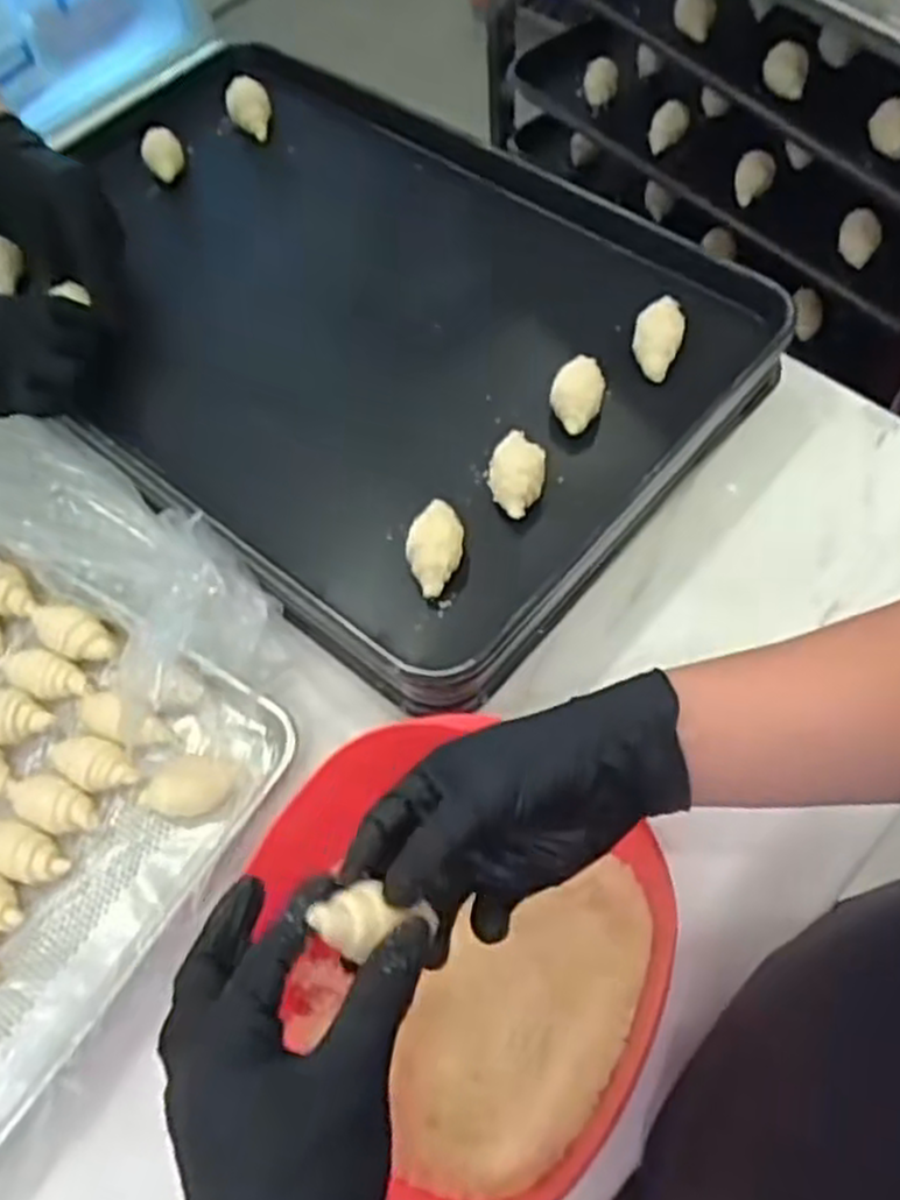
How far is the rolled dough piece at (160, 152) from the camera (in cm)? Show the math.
Endpoints: (163, 126), (163, 184)
True span ≈ 5.0 cm
Span in the image = 184 − 126 = 58 px
Focal length ≈ 930 px
Depth = focal length × true span / span in the image = 930 × 5.0 / 58 = 80.2 cm
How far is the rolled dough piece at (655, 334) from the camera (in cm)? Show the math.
Endpoints: (675, 299), (641, 372)
True span ≈ 5.8 cm
Span in the image = √((675 − 641)² + (372 − 299)²) = 81 px
Depth = focal length × true span / span in the image = 930 × 5.8 / 81 = 66.6 cm
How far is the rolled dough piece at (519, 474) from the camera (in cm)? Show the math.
Endpoints: (515, 429), (515, 520)
True span ≈ 5.9 cm
Span in the image = 520 − 429 = 91 px
Depth = focal length × true span / span in the image = 930 × 5.9 / 91 = 60.3 cm
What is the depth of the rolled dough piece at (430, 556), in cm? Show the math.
Endpoints: (434, 499), (434, 601)
True span ≈ 6.4 cm
Span in the image = 601 − 499 = 102 px
Depth = focal length × true span / span in the image = 930 × 6.4 / 102 = 58.4 cm
